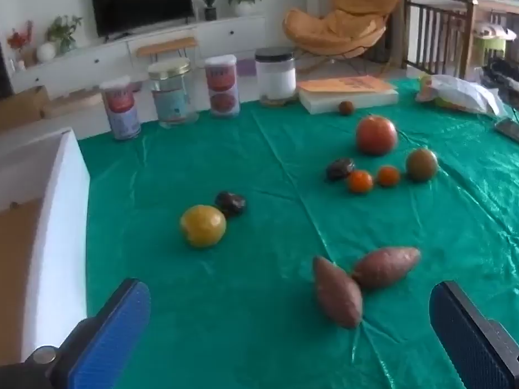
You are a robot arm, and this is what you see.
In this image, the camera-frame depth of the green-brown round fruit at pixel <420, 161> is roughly 18.4 inches.
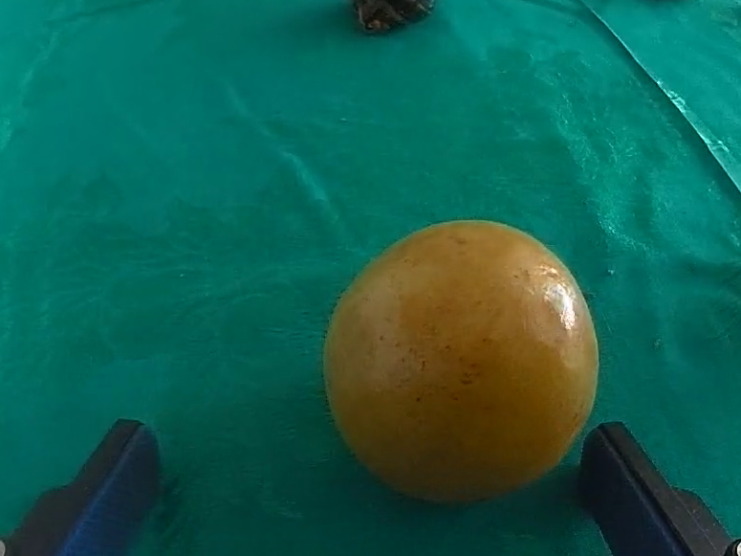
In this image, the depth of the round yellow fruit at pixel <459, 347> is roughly 3.2 inches.
